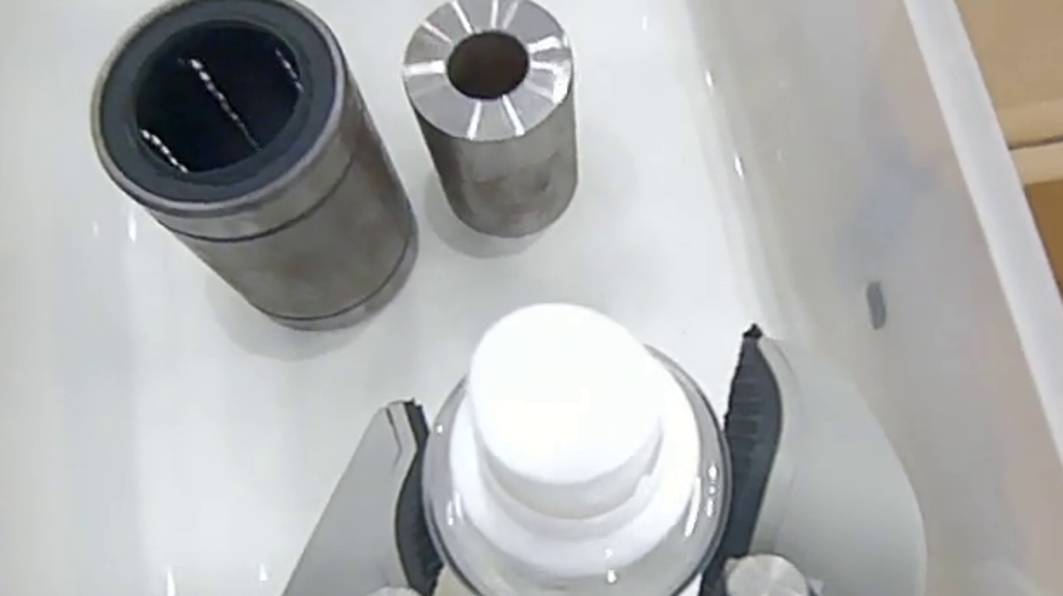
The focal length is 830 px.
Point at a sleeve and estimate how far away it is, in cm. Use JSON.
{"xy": [255, 161], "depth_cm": 15.7}
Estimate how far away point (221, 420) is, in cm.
21.7
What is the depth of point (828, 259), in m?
0.191
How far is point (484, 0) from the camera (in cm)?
18.6
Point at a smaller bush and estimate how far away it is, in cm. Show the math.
Pixel: (495, 116)
Endpoints: (416, 119), (574, 113)
Size in the image = sqrt((574 - 416)^2 + (119 - 113)^2) = 158 px
Physical size ≈ 3.4 cm
Distance = focal length * physical size / size in the image = 830 * 3.4 / 158 = 17.9 cm
